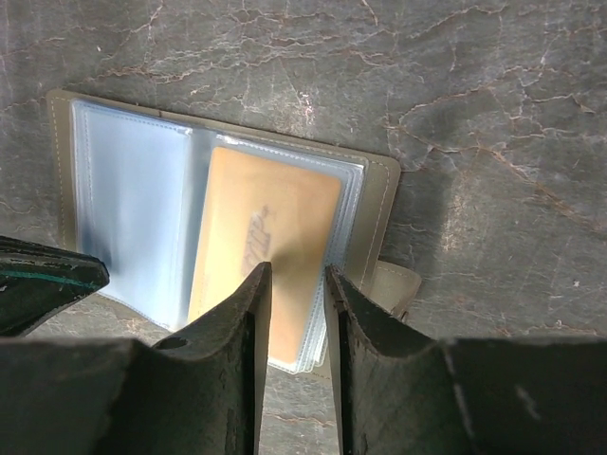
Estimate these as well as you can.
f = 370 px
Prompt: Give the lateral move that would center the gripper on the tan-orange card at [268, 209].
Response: Left by 1.1 centimetres

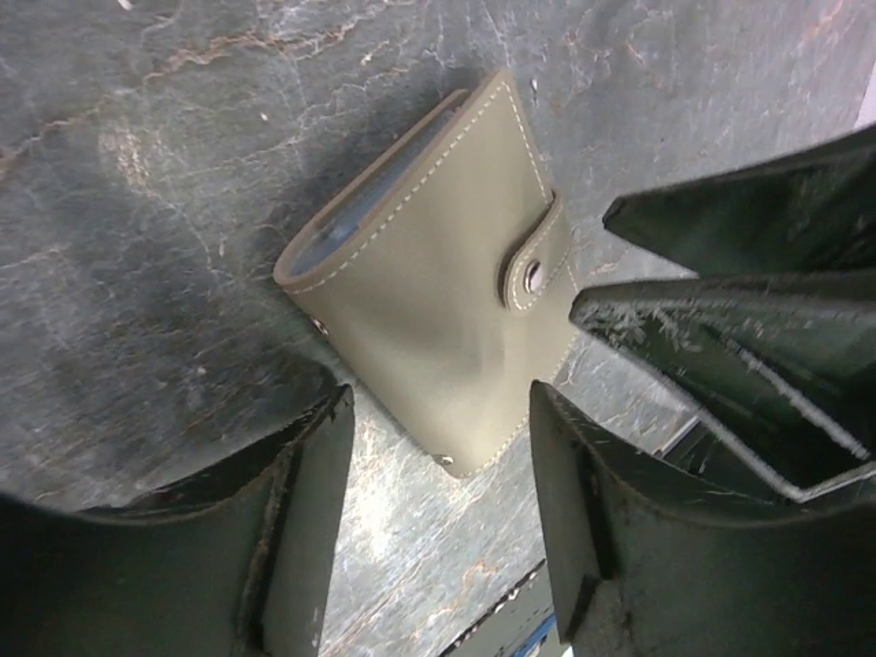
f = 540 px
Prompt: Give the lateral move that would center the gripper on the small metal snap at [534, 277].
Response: Right by 2.8 centimetres

